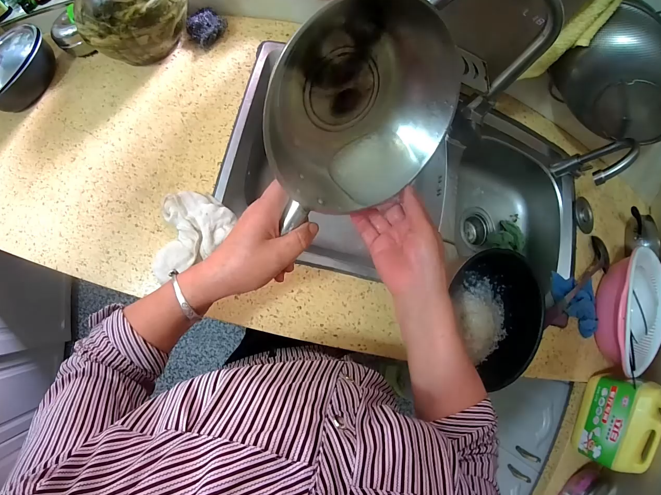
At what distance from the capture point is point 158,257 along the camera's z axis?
43.3 centimetres

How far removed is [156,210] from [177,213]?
0.168ft

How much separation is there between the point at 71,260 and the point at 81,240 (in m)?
0.041

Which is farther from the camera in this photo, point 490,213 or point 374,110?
point 490,213

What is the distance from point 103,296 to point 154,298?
1.151 m

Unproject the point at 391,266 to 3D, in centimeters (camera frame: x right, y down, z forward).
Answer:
(7.2, 2.1, 37.2)

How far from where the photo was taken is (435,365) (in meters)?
0.316

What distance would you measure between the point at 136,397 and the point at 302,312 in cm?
26.7

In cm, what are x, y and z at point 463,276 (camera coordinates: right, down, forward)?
(23.0, 4.6, 51.9)

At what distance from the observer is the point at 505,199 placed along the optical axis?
2.424 ft

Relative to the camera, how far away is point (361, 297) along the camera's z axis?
0.489 metres

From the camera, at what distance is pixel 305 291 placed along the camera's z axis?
1.565 ft

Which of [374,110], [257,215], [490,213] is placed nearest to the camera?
[257,215]

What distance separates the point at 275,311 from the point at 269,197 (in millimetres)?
216

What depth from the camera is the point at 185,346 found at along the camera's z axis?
1128mm

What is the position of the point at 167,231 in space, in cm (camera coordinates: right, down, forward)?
(-25.1, -2.7, 45.3)

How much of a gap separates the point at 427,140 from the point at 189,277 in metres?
0.320

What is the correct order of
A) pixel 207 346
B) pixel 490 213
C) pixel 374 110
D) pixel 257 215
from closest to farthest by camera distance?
pixel 257 215 < pixel 374 110 < pixel 490 213 < pixel 207 346

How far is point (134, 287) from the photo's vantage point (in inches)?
17.04

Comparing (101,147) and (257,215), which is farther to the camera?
(101,147)

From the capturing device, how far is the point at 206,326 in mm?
1162

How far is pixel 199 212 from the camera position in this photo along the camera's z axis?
43.9 cm
